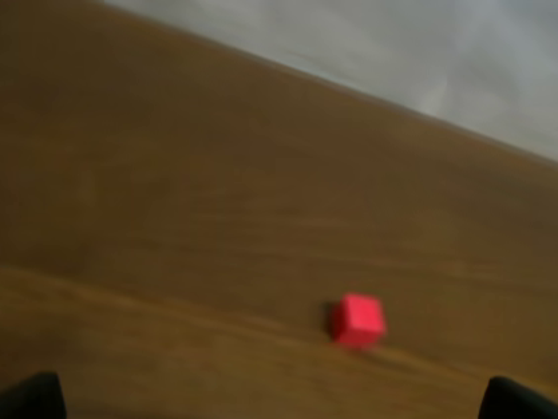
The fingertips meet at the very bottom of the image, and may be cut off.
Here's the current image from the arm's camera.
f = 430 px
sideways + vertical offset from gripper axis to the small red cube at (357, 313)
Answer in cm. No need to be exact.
6 cm to the right / 10 cm down
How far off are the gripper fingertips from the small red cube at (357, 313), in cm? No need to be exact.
21 cm
